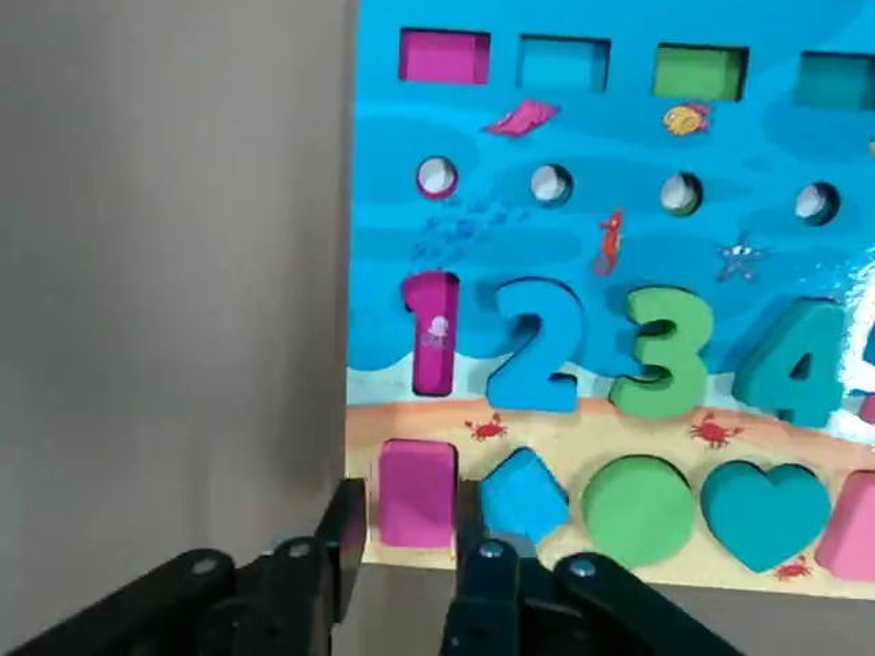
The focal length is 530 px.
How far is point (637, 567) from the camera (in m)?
0.184
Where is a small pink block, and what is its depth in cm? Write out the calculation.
Location: (417, 470)
Endpoints: (417, 440), (417, 547)
Apparent size = 547 − 440 = 107 px
Physical size ≈ 3.7 cm
Depth = focal length × physical size / apparent size = 530 × 3.7 / 107 = 18.3 cm
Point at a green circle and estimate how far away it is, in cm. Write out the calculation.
Location: (639, 504)
Endpoints: (614, 461), (664, 560)
Apparent size = √((664 − 614)² + (560 − 461)²) = 111 px
Physical size ≈ 3.8 cm
Depth = focal length × physical size / apparent size = 530 × 3.8 / 111 = 18.1 cm
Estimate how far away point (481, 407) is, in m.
0.175
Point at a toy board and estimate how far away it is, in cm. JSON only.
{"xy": [611, 283], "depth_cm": 16.7}
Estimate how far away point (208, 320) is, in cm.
17.7
